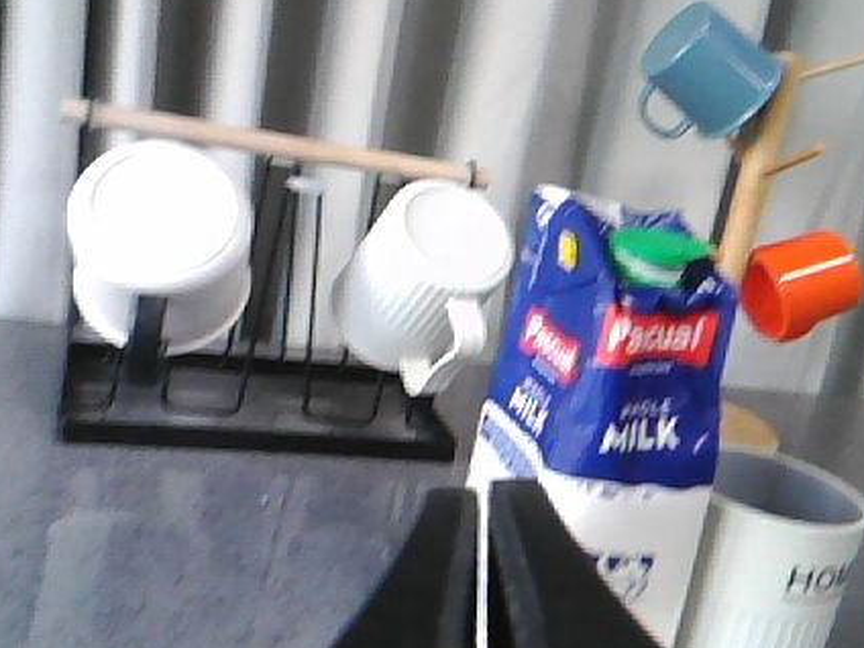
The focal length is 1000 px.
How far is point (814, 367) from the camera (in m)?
0.924
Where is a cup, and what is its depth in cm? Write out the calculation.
Position in the image: (718, 76)
Endpoints: (651, 43), (747, 119)
Apparent span = sqrt((747 - 651)^2 + (119 - 43)^2) = 122 px
Real span: about 8.2 cm
Distance from the camera = focal length * real span / apparent span = 1000 * 8.2 / 122 = 67.2 cm
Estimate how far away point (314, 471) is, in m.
0.554
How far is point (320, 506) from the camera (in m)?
0.518
